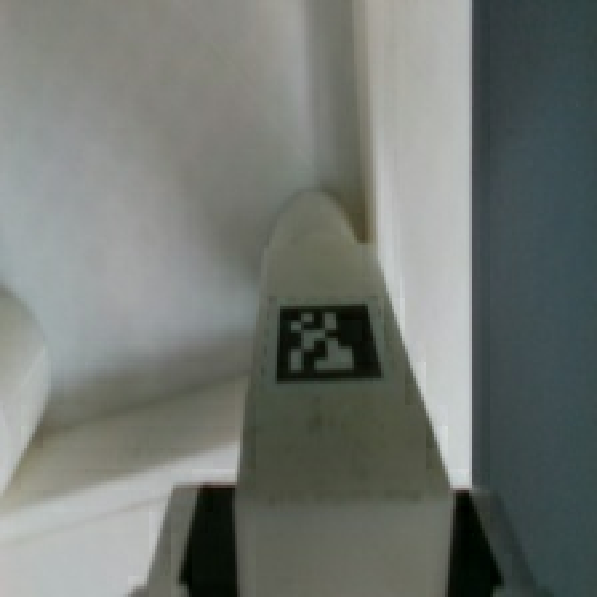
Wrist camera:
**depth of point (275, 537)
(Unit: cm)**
Approximately 6.2cm.

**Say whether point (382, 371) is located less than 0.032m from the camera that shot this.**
No.

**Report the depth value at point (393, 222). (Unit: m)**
Approximately 0.122m.

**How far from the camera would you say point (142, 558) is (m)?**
Approximately 0.146m.

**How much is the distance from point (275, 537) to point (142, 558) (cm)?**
Approximately 10.3cm.

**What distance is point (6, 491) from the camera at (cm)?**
Approximately 15.0cm.

